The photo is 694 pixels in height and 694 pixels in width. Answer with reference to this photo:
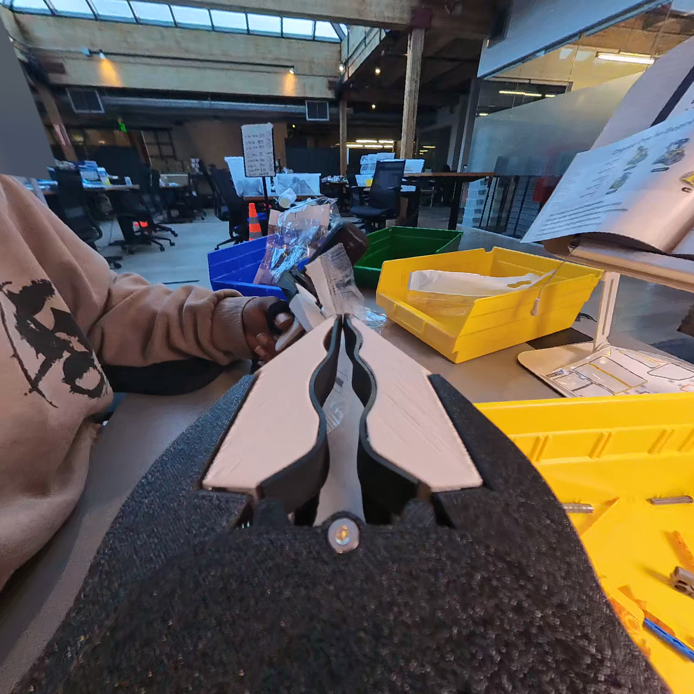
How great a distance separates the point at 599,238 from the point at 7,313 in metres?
0.55

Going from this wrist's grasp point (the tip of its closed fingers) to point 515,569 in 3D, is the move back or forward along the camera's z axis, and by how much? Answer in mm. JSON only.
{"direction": "back", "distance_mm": 105}

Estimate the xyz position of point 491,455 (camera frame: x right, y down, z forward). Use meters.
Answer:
(0.035, 0.026, 0.070)

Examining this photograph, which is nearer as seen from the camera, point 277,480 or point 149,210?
point 277,480

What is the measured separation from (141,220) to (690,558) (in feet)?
16.84

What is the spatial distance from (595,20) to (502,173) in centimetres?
177.5

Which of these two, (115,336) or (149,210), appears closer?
(115,336)

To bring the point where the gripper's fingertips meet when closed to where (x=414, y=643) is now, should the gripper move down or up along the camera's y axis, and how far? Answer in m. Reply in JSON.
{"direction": "down", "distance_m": 0.055}

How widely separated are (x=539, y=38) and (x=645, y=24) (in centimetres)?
134.2

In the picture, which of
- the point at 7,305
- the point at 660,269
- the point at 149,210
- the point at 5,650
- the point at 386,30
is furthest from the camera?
the point at 386,30

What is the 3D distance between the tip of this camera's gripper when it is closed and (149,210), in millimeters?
4958

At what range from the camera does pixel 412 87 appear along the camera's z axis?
4639 mm

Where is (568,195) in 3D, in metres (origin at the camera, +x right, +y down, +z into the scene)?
(0.278, -0.190, 0.365)

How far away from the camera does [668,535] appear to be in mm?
212

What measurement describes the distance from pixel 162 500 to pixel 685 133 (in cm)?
45.6

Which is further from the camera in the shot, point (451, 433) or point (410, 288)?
point (410, 288)

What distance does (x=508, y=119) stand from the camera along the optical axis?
4.62m

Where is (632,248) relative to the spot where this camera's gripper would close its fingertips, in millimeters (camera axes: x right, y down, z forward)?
(282, -83, 135)

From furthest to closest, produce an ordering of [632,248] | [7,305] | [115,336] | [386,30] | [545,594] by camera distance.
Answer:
[386,30], [115,336], [632,248], [7,305], [545,594]

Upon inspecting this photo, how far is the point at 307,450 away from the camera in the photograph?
7.1cm

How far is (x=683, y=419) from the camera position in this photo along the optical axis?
0.667ft

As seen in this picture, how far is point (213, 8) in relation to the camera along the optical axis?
12.527 feet

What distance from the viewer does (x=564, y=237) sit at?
13.85 inches

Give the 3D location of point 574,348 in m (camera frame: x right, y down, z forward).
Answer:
(0.345, 0.002, 0.441)

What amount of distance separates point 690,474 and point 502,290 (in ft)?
0.78

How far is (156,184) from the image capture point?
4.20 m

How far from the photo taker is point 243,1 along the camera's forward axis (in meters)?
3.79
